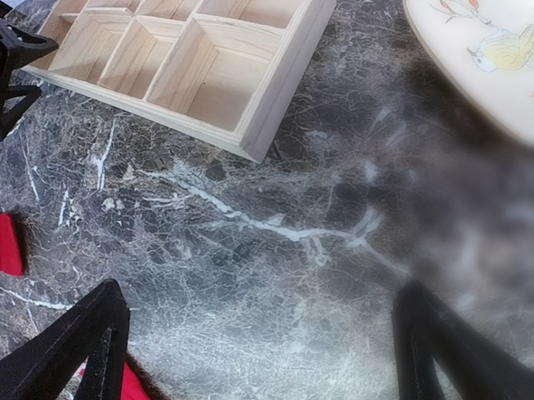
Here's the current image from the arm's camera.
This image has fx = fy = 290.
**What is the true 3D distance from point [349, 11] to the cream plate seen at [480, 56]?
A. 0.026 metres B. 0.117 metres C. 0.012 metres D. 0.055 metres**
B.

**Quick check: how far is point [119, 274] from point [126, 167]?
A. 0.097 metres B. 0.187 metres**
A.

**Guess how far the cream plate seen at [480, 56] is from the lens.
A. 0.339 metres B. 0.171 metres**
B.

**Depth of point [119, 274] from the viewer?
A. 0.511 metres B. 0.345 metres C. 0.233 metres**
C.

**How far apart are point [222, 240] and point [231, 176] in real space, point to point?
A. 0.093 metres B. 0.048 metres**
B.

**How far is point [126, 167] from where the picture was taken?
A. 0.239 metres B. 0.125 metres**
A.

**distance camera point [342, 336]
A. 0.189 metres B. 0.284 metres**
A.

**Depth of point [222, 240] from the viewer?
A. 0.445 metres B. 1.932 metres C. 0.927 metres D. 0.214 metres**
D.

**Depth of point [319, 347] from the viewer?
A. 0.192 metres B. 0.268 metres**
A.

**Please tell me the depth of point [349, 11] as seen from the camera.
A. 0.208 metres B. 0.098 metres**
A.

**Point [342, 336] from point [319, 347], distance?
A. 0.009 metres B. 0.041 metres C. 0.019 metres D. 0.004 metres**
C.

